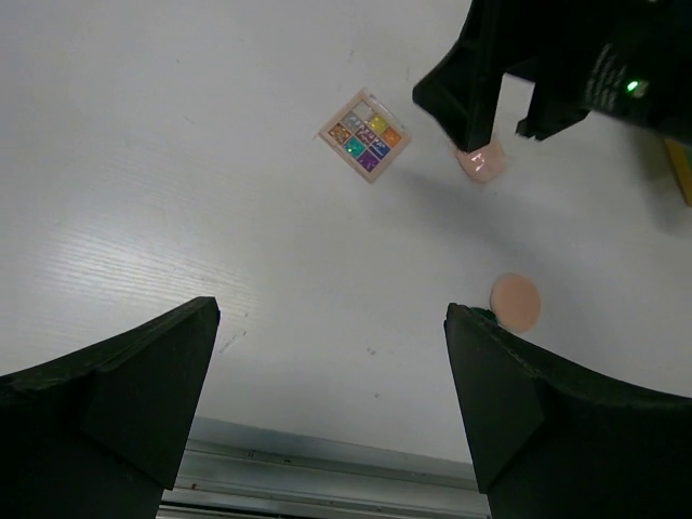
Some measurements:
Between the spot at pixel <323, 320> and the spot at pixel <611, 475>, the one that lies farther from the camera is the spot at pixel <323, 320>.
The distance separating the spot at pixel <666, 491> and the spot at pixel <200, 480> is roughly thirty-seven centimetres.
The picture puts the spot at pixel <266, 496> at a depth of thirty-six centimetres.
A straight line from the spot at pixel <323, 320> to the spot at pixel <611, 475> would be thirty-three centimetres long.
